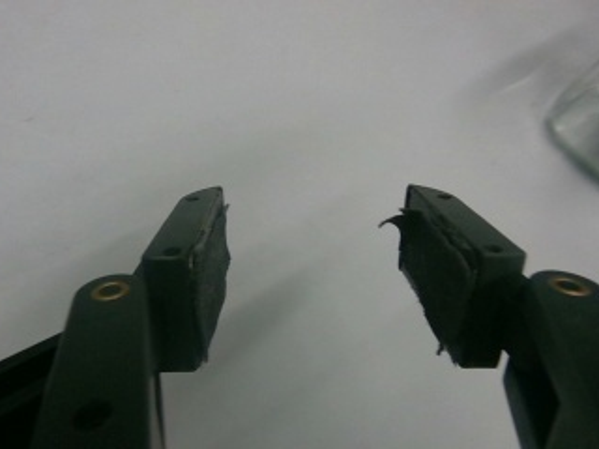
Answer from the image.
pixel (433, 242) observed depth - 9 cm.
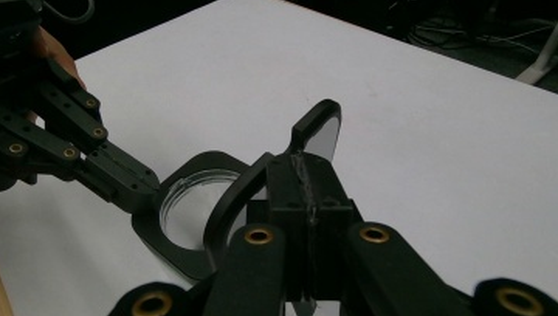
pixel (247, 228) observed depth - 7 cm.
